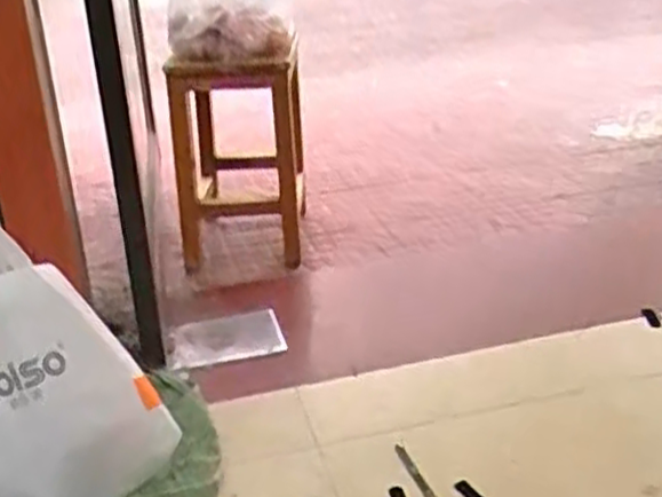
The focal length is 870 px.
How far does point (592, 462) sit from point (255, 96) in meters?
0.820

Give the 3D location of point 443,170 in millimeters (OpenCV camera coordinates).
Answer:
(218, -152, 1684)

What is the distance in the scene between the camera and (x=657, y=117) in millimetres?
1911

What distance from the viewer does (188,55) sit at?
1.350 m

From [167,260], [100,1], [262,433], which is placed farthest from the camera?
[167,260]

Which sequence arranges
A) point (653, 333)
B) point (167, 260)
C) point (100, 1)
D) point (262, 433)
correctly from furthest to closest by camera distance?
point (167, 260)
point (653, 333)
point (262, 433)
point (100, 1)

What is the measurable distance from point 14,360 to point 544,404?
645mm

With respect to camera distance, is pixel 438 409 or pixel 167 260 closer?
pixel 438 409

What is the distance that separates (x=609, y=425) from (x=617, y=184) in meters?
0.779

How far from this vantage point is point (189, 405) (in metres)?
1.076

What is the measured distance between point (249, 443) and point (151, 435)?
0.777 feet

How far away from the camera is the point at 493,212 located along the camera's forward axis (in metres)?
1.699

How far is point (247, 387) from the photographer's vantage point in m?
1.235

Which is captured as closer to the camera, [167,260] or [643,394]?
[643,394]

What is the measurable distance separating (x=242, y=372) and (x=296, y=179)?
0.380m

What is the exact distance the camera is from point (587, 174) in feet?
6.104

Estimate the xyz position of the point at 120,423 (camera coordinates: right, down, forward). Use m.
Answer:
(-0.217, 0.180, 0.898)

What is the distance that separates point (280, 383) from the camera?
123.8 cm

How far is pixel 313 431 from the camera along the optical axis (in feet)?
3.768

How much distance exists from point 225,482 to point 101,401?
254mm

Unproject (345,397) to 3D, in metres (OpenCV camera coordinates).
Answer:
(0.020, 0.203, 1.182)

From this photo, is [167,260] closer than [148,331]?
No

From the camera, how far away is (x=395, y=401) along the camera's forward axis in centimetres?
119.4
